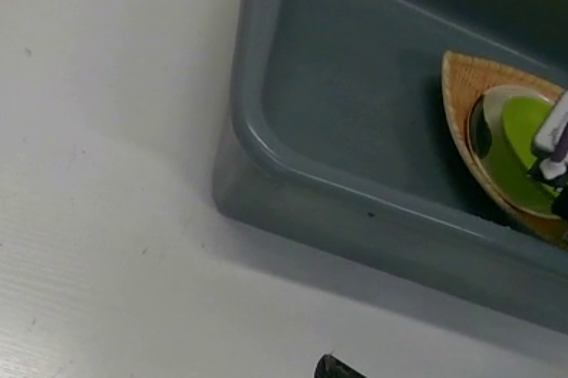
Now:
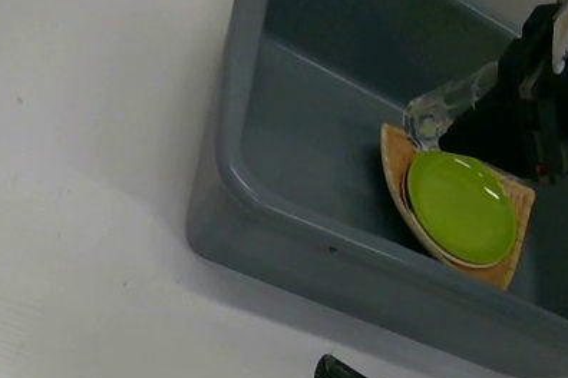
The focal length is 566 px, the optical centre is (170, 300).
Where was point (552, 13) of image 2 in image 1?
moved
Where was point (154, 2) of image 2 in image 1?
out of view
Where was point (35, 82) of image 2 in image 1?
[44, 29]
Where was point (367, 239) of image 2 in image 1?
[411, 202]
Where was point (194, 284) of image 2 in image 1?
[221, 248]
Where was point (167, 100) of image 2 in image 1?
[192, 40]
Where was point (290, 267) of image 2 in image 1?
[326, 229]
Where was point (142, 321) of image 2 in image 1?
[163, 291]
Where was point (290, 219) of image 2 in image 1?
[318, 183]
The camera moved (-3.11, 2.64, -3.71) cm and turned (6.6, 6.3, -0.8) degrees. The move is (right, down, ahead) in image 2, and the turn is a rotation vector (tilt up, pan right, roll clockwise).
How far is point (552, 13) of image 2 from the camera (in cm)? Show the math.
In image 1: it moved, so can't triangulate
Depth by eye ≈ 32.7 cm
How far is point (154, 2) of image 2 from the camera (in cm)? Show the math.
In image 1: out of view, so can't triangulate
Depth by eye ≈ 60.8 cm
